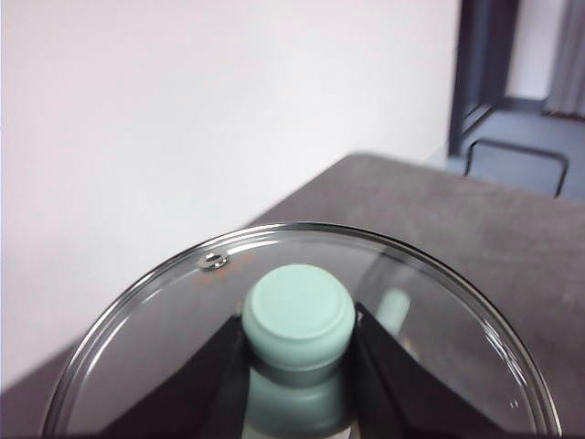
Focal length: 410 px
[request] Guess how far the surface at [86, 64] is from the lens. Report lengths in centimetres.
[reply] About 49.5 centimetres.
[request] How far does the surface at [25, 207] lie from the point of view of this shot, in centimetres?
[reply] About 49.4 centimetres.
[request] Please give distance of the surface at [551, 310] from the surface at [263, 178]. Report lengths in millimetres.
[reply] About 517 millimetres.
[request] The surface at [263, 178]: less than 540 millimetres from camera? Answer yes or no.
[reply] No.
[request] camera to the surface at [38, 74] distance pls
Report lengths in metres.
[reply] About 0.460 metres.
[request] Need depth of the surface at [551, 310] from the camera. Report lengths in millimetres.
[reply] About 579 millimetres.
